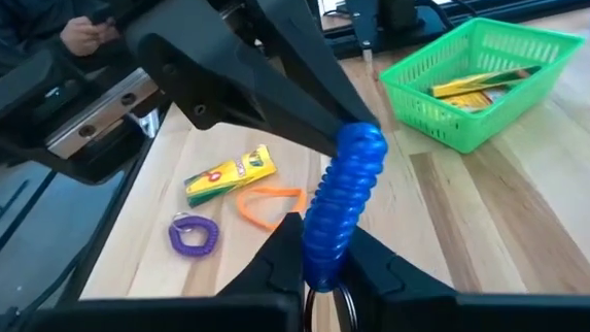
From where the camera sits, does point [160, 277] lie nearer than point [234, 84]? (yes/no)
no
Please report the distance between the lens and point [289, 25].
11.5 centimetres
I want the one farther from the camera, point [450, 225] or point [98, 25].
point [98, 25]
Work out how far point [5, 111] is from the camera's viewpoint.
10.3 centimetres
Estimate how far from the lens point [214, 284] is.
27.5 centimetres
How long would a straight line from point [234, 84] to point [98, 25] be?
112.9 centimetres
